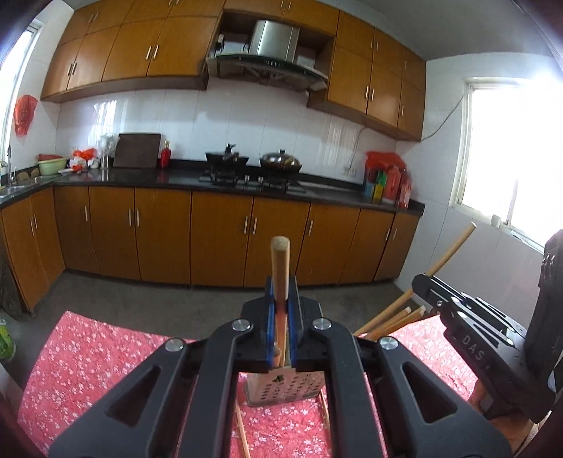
Is it the case that the spot at (187, 177) is closer to the camera than the spot at (395, 395)?
[1] No [2] Yes
1
Is it the case that the spot at (131, 277) is closer to the camera than the spot at (272, 127)?
[1] No [2] Yes
2
Is it the case that the spot at (134, 243) is closer to the camera than the spot at (247, 107)?
[1] No [2] Yes
2
